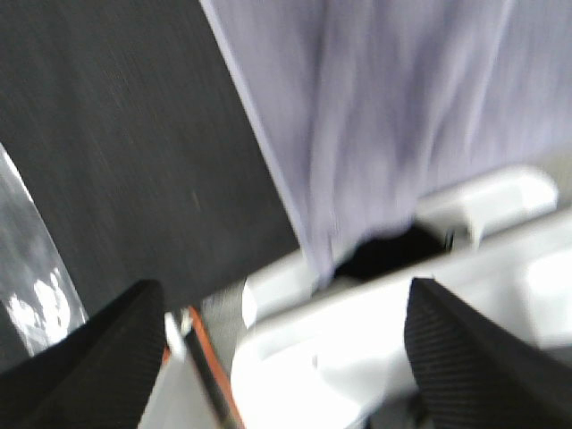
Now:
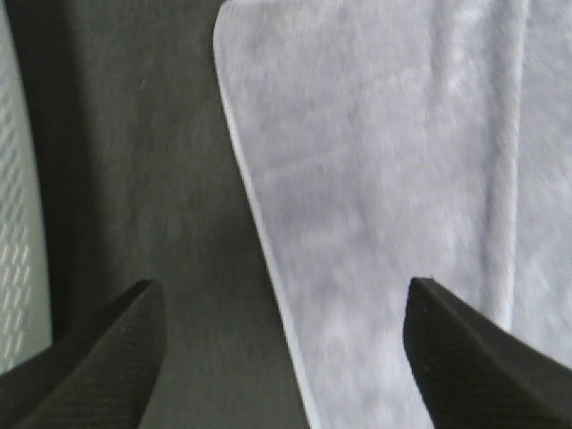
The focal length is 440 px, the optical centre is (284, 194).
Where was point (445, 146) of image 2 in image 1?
out of view
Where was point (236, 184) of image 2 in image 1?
out of view
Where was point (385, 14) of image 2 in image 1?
out of view
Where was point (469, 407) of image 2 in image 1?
on the gripper
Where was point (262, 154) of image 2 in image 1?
out of view
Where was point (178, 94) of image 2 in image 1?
out of view
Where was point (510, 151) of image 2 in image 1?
out of view
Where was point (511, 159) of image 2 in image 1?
out of view
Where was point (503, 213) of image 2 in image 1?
out of view
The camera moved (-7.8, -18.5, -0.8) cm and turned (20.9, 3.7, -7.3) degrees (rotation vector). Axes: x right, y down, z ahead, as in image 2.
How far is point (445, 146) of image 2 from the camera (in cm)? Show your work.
In image 1: out of view, so can't triangulate
Estimated depth: about 29.3 cm
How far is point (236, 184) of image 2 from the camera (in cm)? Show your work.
In image 1: out of view, so can't triangulate
Estimated depth: about 28.0 cm
